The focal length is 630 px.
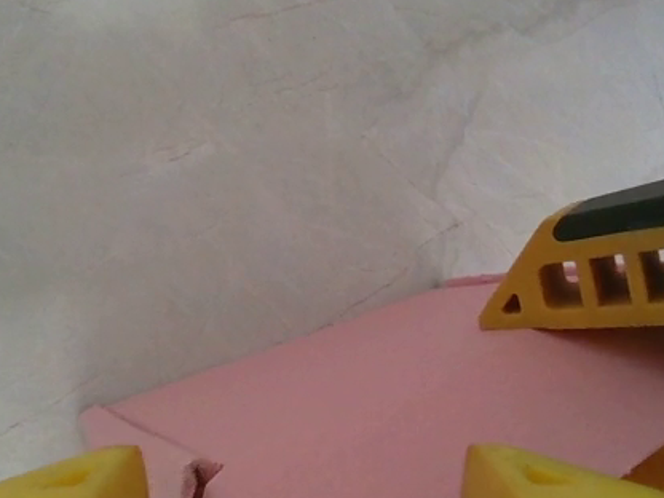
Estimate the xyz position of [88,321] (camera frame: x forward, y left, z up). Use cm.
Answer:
(19.6, 7.8, -2.3)

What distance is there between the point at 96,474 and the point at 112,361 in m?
0.127

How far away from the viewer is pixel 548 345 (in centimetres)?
14.9

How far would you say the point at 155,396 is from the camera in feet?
0.630

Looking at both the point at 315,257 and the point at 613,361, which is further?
the point at 315,257

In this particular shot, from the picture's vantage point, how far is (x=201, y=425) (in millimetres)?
144

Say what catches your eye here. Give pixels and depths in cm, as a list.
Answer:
- box [406,401]: 13.1 cm

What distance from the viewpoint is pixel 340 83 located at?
26.2 cm

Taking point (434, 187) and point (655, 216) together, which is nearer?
point (655, 216)

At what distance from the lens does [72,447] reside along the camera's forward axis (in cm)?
18.8

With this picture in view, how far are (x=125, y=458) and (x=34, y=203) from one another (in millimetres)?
136

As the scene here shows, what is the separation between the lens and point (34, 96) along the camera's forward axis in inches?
7.82

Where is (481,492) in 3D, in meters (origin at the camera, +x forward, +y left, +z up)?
(0.087, -0.020, -0.033)

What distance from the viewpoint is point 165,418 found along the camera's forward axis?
161 mm

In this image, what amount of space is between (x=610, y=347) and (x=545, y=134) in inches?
7.75

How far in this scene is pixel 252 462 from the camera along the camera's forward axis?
0.379 feet

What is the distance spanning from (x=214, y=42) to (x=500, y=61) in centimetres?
15.0

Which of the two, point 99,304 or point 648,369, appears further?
point 99,304
